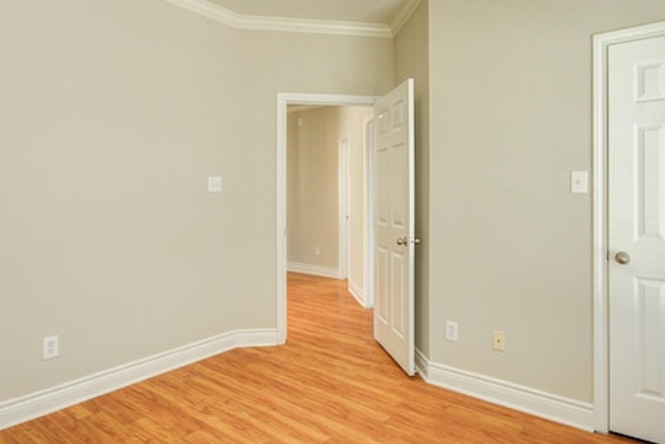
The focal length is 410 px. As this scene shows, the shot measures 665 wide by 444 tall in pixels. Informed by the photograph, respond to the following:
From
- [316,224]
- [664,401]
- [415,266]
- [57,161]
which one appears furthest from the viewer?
[316,224]

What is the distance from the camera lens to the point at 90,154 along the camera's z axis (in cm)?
257

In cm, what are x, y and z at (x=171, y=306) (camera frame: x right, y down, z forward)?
(-116, 60, 307)

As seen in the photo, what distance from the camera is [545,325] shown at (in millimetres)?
2363

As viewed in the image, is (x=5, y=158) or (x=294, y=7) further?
(x=294, y=7)

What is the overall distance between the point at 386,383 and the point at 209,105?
2399 millimetres

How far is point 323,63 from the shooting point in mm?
3420

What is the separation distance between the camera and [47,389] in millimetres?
2460

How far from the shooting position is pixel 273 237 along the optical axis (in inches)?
137

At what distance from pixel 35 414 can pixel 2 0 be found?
88.7 inches

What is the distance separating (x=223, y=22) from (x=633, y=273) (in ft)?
10.6

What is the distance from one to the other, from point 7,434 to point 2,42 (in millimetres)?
2050

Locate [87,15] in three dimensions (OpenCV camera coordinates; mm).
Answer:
(-1496, -1269, 2498)

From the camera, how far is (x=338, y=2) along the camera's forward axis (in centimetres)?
300

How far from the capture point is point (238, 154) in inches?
134

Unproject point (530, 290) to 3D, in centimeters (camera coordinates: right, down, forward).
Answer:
(115, 39, 240)

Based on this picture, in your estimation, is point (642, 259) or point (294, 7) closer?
point (642, 259)

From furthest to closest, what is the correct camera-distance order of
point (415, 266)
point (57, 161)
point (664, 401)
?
1. point (415, 266)
2. point (57, 161)
3. point (664, 401)

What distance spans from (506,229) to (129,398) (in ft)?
8.21

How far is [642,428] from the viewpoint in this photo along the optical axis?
6.94 feet

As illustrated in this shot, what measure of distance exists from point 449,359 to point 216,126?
94.4 inches

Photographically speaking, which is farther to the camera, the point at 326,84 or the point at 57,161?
the point at 326,84

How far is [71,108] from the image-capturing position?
2.47 metres
